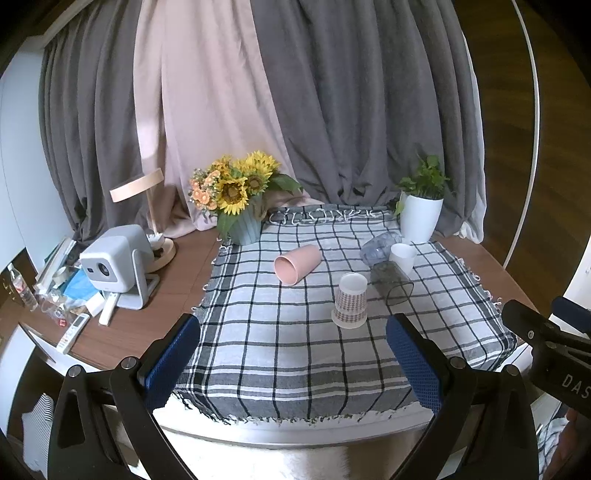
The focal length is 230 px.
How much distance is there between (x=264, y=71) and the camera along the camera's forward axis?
1.838ft

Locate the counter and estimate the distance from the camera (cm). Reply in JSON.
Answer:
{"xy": [177, 273], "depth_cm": 59.8}

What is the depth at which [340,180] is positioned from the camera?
2.399 feet

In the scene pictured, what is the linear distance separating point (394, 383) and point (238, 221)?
555 millimetres

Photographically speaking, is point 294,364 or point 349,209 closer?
point 294,364

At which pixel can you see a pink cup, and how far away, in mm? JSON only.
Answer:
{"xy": [296, 264], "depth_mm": 491}

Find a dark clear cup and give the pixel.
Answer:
(392, 284)

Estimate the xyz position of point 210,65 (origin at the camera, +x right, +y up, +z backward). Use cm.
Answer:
(-24.9, 56.5, -48.6)

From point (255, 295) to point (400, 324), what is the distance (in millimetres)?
438

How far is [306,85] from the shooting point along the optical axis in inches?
20.58

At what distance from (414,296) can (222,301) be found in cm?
43.7

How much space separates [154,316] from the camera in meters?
0.458

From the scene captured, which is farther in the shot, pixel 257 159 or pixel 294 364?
pixel 257 159

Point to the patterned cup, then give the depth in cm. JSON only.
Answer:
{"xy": [351, 305], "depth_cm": 38.4}

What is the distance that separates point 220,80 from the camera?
0.523 meters

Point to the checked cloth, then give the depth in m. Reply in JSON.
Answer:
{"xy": [288, 355], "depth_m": 0.370}

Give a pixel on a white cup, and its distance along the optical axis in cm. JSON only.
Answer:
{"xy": [403, 257], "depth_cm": 49.9}

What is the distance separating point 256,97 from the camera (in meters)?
0.568

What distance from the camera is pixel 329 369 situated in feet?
1.114

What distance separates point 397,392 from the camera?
0.977ft

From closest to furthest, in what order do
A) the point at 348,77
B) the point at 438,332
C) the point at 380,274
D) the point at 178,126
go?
the point at 438,332 → the point at 380,274 → the point at 348,77 → the point at 178,126

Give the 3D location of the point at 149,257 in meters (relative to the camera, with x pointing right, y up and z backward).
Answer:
(-0.377, -0.019, -0.514)

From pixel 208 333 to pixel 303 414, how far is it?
242 millimetres
